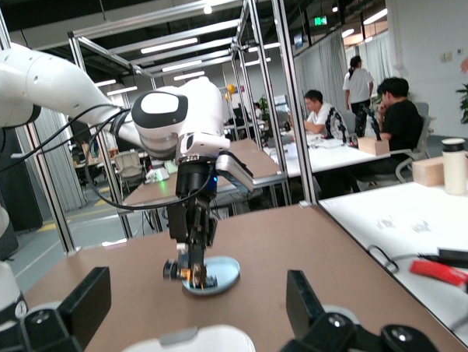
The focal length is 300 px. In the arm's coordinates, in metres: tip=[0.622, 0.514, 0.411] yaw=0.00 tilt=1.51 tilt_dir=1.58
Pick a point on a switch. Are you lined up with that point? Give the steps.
Switch: at (181, 270)
Going straight down, the gripper lands: below the image
Offset right in the image ≈ -0.099 m
Offset up in the image ≈ 0.356 m
Image right, in the arm's axes = (cos(yaw), sin(yaw)) = (cos(0.00), sin(0.00)) = (1.000, 0.000)
Image up, in the arm's axes = (-sin(yaw), cos(yaw)) = (0.000, 1.000)
Move = offset right · image right + offset up · image up = -0.099 · (1.000, 0.000) + 0.356 · (0.000, 1.000) = (-0.099, 0.356) m
Goal = tip + move = (0.622, 0.514) + (-0.099, 0.356) = (0.523, 0.870) m
Distance to move = √((-0.099)² + 0.356²) = 0.370 m
Lined up (within 0.02 m)? 0.370 ≥ 0.02, so no
